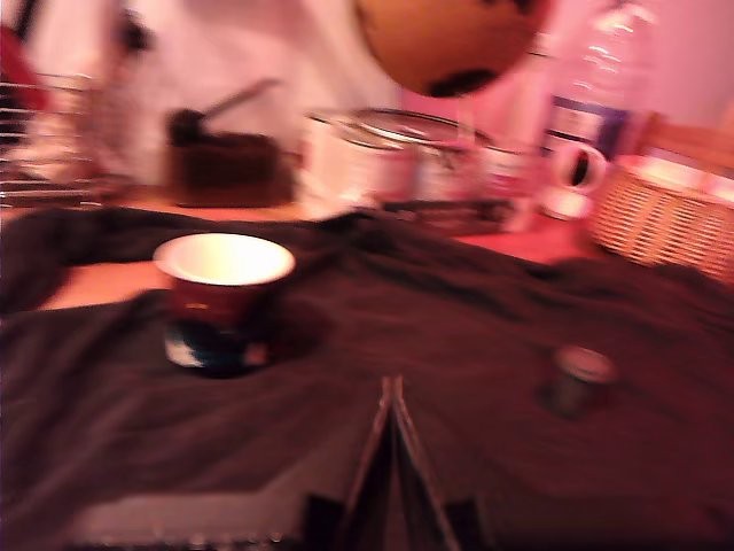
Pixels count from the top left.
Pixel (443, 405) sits 36.8 centimetres from the camera.
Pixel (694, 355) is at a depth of 45.2 centimetres.
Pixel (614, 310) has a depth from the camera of 49.1 centimetres.
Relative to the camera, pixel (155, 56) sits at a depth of 62.6 centimetres.
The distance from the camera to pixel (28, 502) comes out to 24.7 centimetres.
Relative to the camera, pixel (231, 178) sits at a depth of 65.3 centimetres.
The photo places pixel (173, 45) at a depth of 62.9 centimetres.
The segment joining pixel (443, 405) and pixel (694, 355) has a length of 24.6 centimetres.
